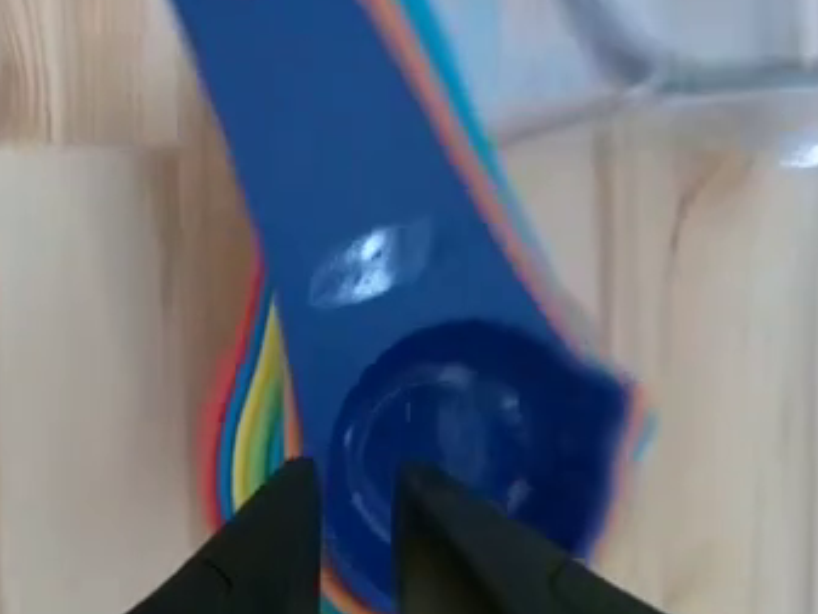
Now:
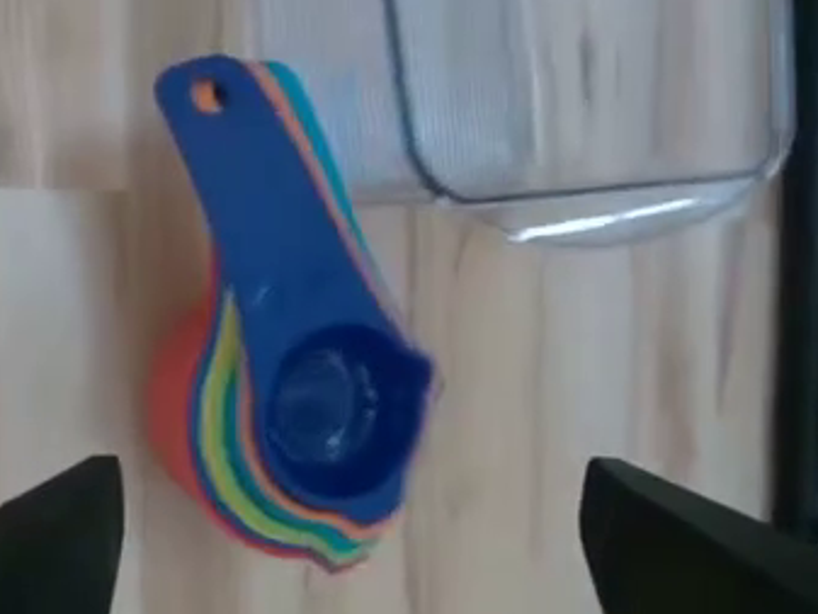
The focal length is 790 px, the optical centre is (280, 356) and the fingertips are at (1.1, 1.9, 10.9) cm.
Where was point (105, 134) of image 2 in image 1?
[147, 65]
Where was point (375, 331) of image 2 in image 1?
[523, 334]
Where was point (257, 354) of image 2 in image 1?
[313, 368]
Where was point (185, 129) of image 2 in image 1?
[200, 16]
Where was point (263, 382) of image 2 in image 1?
[322, 413]
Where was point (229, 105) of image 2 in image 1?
out of view
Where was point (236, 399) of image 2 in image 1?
[282, 440]
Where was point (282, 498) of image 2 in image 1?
out of view
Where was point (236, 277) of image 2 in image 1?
[280, 248]
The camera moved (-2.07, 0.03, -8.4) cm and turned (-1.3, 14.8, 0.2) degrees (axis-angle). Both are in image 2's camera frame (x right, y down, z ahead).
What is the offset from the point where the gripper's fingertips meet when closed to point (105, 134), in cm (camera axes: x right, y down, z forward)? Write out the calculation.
Match in image 1: (147, 65)
Lens distortion: small
Without the rotation = (147, 65) rotated by (1.3, -14.8, -0.2) degrees = (-81, 20)
Disparity in x = -81 - 105 = -186 px
Pixels from centre = -81 - 280 = -361 px
Depth = (focal length · move right - pixels from centre · move ahead) / disparity = (790 · (-2.07) - (-361) · (-8.4)) / (-186) = (-1635.3 - 3032.4) / (-186) = -4667.7 / (-186) = 25.1 cm
Right of the camera = (x - centre x) · depth / focal length = (105 - 280) · 25.1 / 790 = -5.6 cm
Down from the camera = (y - centre y) · depth / focal length = (134 - 356) · 25.1 / 790 = -7.1 cm
From the fingertips = (right, down, depth) - fingertips = (-5.6, -7.1, 25.1) - (1.1, 1.9, 10.9) = (-6.7, -9.0, 14.2) cm
Between the fingers? no
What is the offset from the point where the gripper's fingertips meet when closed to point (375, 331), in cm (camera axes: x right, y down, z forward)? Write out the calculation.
Match in image 1: (523, 334)
Lens distortion: small
Without the rotation = (523, 334) rotated by (1.3, -14.8, -0.2) degrees = (312, 317)
Disparity in x = 312 - 375 = -63 px
Pixels from centre = 312 - 280 = 32 px
Depth = (focal length · move right - pixels from centre · move ahead) / disparity = (790 · (-2.07) - 32 · (-8.4)) / (-63) = (-1635.3 - (-268.8)) / (-63) = -1366.5 / (-63) = 21.7 cm
Right of the camera = (x - centre x) · depth / focal length = (375 - 280) · 21.7 / 790 = 2.6 cm
Down from the camera = (y - centre y) · depth / focal length = (331 - 356) · 21.7 / 790 = -0.7 cm
From the fingertips = (right, down, depth) - fingertips = (2.6, -0.7, 21.7) - (1.1, 1.9, 10.9) = (1.5, -2.6, 10.8) cm
Between the fingers? no
